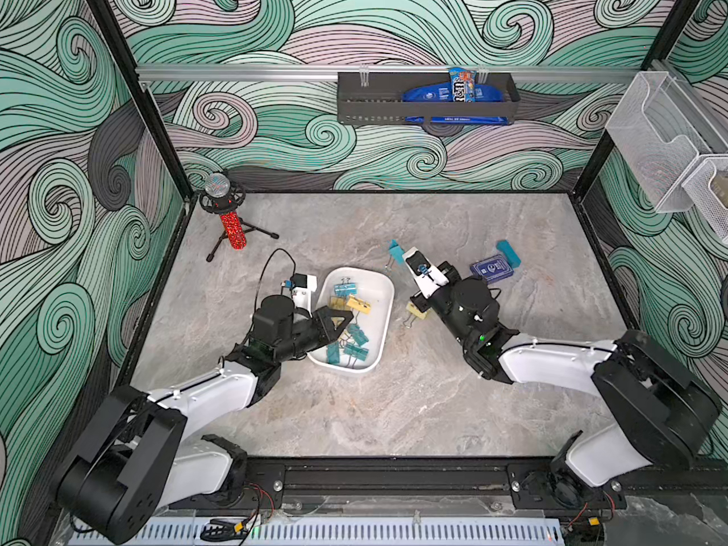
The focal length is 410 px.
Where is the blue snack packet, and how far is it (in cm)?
(462, 80), 92.1 cm
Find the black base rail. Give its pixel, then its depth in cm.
(254, 483), 74.3 cm
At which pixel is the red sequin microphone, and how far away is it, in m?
(221, 197), 0.876 m
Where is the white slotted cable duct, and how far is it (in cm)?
(161, 532), 71.0 cm
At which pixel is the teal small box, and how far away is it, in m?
(512, 258), 1.066 m
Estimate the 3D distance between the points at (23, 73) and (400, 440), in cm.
92.8
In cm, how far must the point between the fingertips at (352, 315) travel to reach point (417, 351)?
18.7
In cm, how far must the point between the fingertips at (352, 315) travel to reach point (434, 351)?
21.7
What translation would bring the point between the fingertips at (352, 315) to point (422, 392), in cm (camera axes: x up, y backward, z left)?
-16.2, -1.5, -14.7
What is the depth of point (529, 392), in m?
0.860
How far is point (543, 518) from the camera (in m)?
0.719
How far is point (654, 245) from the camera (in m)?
0.964
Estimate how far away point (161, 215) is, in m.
1.135
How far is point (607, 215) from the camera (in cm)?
114.5
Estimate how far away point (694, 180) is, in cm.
73.6
